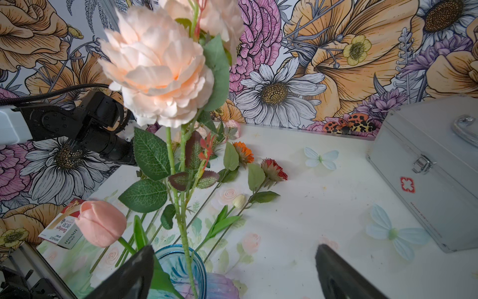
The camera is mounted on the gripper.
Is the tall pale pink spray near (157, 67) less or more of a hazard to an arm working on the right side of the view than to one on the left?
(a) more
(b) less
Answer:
(b) less
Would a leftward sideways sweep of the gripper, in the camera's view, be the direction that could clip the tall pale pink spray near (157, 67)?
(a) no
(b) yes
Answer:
(b) yes
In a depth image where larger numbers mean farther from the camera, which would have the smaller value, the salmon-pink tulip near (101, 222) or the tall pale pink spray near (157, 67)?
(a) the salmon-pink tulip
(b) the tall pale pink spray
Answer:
(b) the tall pale pink spray
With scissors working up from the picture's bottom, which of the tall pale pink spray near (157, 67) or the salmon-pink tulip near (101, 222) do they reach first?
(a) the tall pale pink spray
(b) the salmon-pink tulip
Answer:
(b) the salmon-pink tulip
